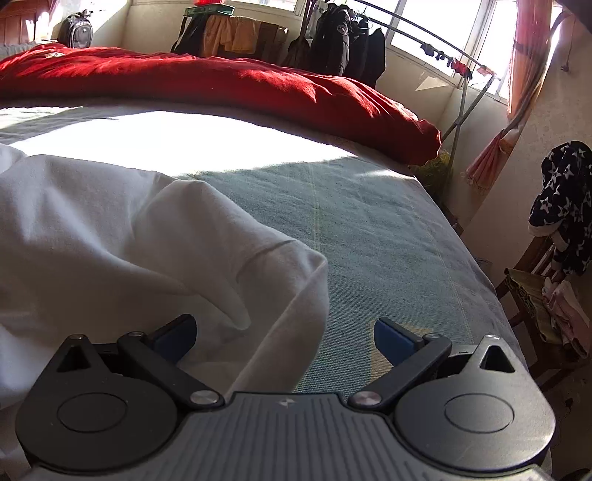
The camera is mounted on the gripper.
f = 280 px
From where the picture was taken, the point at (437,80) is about 1908 mm away.
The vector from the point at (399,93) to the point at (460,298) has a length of 2454 mm.
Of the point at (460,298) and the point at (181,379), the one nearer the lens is the point at (181,379).
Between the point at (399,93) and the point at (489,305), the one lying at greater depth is the point at (399,93).
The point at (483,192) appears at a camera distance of 1477 mm.
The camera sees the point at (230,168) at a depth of 366 mm.
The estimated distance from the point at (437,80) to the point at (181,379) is 2860 mm.
